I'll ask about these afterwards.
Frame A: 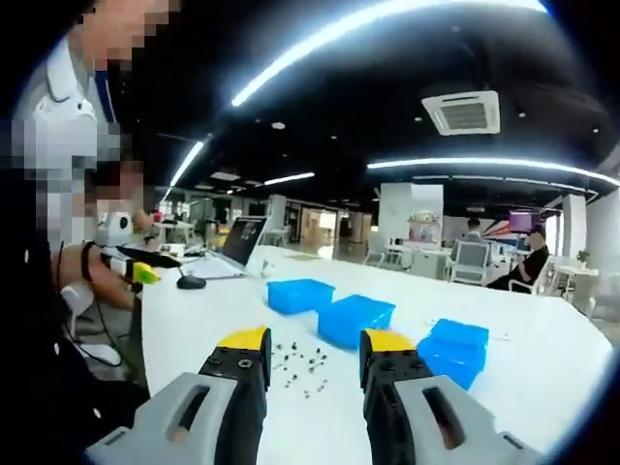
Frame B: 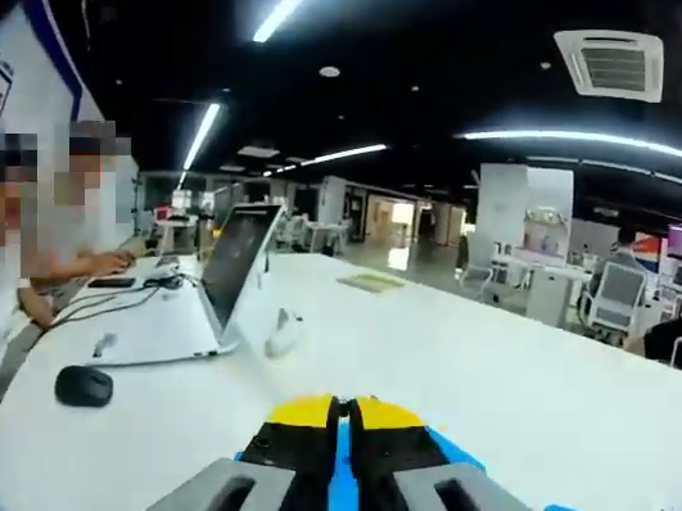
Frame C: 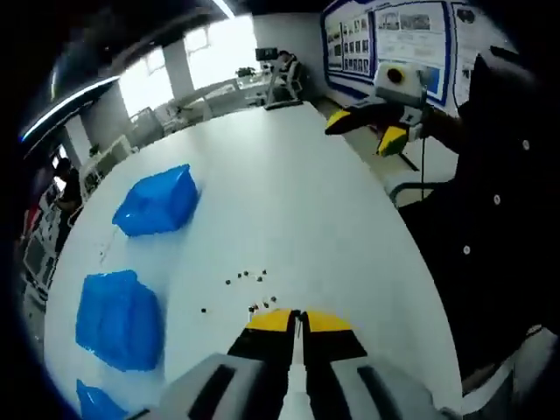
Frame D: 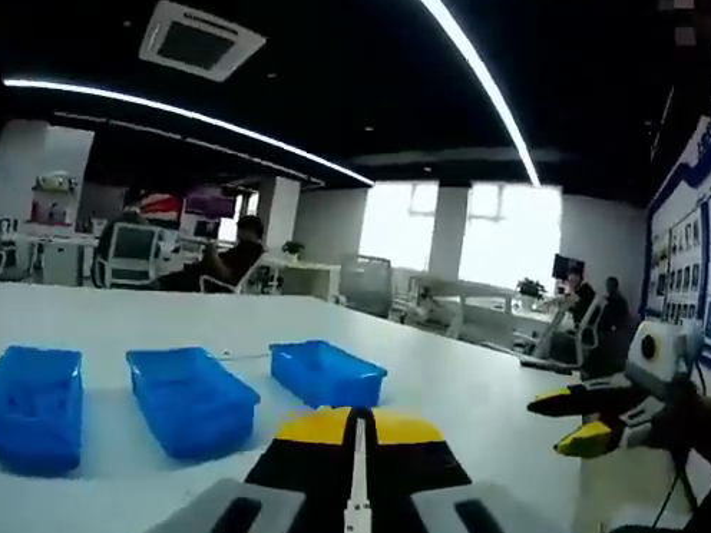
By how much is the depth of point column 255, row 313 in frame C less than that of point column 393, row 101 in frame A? 1.84 m
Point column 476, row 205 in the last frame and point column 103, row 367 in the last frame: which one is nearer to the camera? Point column 103, row 367 in the last frame
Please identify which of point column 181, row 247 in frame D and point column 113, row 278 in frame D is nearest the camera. Point column 113, row 278 in frame D
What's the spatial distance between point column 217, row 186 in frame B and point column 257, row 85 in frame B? 2.58 m
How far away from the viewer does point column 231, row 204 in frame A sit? 5.13 m
